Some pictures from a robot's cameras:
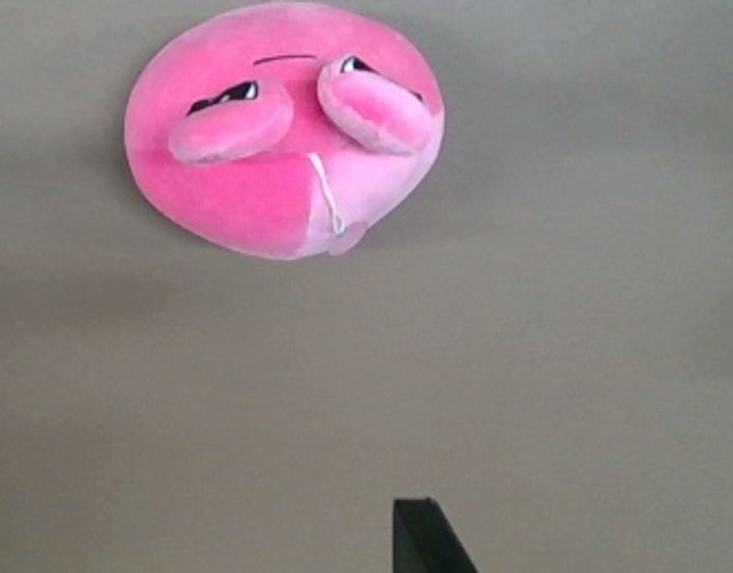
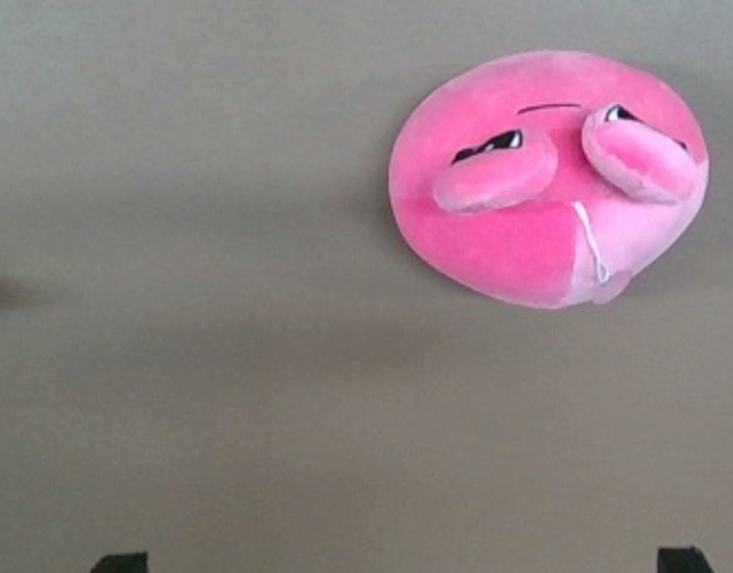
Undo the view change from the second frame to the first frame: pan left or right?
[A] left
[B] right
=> [A]
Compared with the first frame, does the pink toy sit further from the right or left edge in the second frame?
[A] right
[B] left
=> [B]
